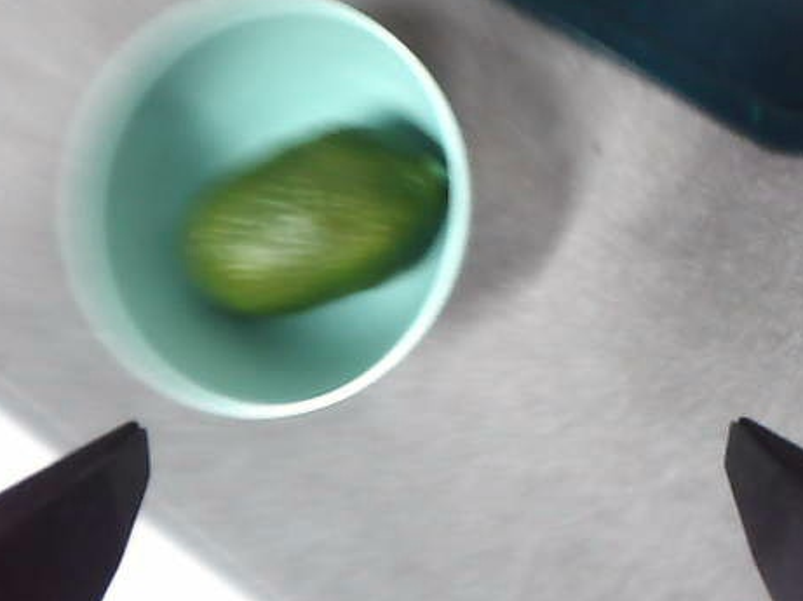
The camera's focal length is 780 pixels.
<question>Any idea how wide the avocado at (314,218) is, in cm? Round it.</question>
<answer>Close to 5 cm.</answer>
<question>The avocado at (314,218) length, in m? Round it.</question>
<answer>About 0.08 m.</answer>
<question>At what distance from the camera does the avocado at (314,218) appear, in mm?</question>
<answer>The avocado at (314,218) sits about 229 mm away.</answer>
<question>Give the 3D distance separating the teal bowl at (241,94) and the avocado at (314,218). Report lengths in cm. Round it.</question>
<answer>That's roughly 6 cm.</answer>
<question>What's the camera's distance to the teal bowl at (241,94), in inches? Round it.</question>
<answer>Maybe 10 in.</answer>
